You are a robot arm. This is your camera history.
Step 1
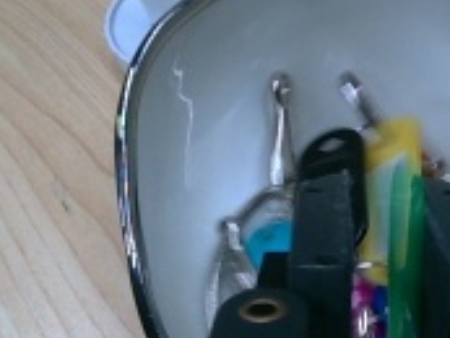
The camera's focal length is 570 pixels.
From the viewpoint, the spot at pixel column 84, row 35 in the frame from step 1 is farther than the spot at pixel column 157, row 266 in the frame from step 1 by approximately 0.140 meters.
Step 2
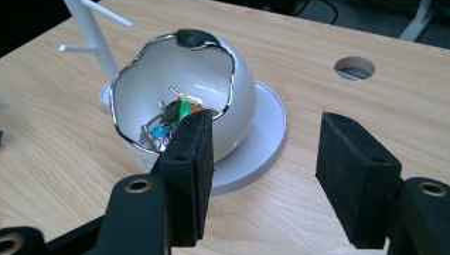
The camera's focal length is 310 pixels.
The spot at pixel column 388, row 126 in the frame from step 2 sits 0.317 meters from the camera.
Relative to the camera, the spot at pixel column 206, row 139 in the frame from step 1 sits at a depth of 0.152 meters.
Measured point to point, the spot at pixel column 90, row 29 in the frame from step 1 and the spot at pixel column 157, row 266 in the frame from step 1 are 0.169 meters apart.
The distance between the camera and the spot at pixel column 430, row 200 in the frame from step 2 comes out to 0.063 meters.
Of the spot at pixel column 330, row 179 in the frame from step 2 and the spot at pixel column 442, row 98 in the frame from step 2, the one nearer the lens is the spot at pixel column 330, row 179 in the frame from step 2.
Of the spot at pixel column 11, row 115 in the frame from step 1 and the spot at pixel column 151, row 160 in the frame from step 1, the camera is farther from the spot at pixel column 11, row 115 in the frame from step 1.
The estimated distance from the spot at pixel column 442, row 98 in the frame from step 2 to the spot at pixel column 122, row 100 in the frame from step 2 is 0.344 meters.
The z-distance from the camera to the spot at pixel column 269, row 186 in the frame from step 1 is 0.167 meters.
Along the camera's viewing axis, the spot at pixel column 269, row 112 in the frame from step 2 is 0.341 meters out.
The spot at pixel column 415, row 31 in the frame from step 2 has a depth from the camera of 1.395 meters.
